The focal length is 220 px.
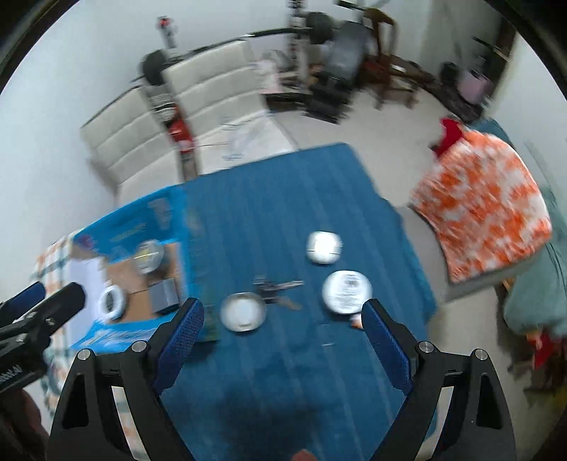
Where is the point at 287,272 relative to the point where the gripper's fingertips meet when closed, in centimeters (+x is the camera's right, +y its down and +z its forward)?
(0.9, 1.7, 23.9)

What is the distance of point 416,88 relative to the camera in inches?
51.23

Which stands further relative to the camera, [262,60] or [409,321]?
[262,60]

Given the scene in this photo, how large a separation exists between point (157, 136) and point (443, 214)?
4.125ft

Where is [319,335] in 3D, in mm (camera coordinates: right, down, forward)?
(62, 152, 325)

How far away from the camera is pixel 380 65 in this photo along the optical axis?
1.209 m

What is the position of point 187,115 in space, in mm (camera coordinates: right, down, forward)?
(-443, -594, 838)

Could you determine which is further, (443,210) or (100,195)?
(100,195)

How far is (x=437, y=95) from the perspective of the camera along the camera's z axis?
1534mm

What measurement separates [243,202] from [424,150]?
1596mm

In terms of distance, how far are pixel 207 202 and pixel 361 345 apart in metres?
0.400

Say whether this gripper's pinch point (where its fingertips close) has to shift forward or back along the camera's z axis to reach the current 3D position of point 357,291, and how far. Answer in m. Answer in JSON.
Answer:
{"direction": "forward", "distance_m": 0.181}

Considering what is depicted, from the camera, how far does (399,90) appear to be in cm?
138.2

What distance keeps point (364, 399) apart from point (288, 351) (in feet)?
0.520

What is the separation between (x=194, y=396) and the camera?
0.975 feet

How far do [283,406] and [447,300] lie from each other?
62.2cm

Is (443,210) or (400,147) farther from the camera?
(400,147)

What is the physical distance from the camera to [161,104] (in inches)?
51.94

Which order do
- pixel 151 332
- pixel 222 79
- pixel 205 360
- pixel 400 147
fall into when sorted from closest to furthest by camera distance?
pixel 151 332, pixel 205 360, pixel 222 79, pixel 400 147

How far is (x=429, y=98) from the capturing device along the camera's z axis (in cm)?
159.6

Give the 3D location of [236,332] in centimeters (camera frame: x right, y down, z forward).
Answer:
(-7.6, 15.2, 33.8)

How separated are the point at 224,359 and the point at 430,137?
201.7 cm

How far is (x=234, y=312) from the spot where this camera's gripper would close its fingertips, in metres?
0.230

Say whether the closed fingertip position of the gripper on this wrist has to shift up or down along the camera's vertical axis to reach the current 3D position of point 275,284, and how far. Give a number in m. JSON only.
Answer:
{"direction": "down", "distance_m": 0.036}

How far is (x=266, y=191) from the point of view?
1.410 feet

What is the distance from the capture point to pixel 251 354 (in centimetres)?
32.2

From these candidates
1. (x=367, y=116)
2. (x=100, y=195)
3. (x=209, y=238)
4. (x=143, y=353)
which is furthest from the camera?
(x=367, y=116)
